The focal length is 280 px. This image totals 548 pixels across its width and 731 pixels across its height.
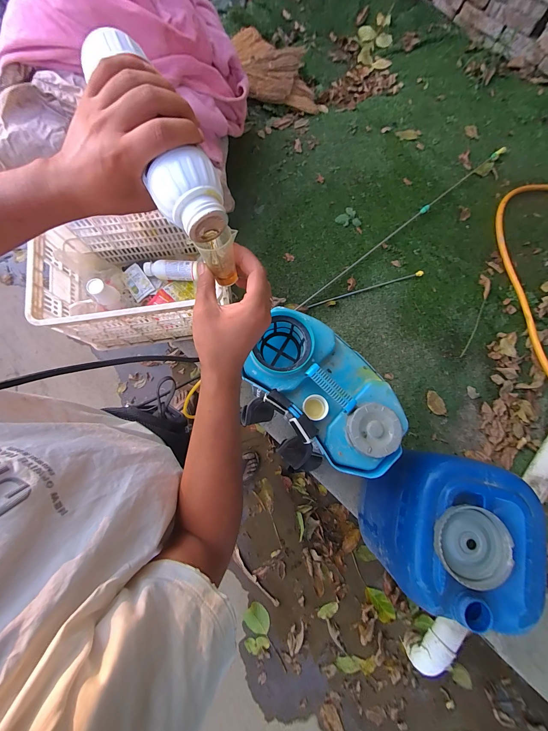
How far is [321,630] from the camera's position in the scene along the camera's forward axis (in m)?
1.187

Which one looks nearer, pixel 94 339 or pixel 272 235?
pixel 94 339

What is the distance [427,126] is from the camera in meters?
1.350

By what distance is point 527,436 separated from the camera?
1.071 metres

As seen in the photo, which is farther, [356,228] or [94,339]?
[356,228]

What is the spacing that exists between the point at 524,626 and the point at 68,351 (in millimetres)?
1924

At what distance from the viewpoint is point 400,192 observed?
1.237 meters

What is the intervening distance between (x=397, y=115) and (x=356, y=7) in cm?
75.5

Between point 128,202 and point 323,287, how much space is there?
2.945ft

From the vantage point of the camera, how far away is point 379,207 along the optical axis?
1.219 m

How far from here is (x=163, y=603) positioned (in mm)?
216

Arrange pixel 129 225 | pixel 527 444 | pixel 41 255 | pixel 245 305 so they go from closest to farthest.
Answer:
pixel 245 305
pixel 41 255
pixel 129 225
pixel 527 444

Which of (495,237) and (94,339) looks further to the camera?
(495,237)

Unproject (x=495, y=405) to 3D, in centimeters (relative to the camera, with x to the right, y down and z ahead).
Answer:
(86.8, 15.5, 110.9)

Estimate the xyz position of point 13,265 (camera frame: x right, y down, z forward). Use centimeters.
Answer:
(-146.9, -56.5, 159.2)

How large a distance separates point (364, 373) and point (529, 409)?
3.182ft

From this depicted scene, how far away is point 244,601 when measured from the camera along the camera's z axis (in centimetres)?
121.1

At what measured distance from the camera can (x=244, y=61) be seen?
132.0cm

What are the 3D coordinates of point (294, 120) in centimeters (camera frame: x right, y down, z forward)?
(9.7, -117.2, 135.2)

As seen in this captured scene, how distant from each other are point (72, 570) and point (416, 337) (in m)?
1.174

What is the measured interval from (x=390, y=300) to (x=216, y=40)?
110.7 cm

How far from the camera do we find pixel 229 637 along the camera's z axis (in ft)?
0.771

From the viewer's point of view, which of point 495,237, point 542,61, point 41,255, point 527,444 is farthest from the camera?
point 542,61
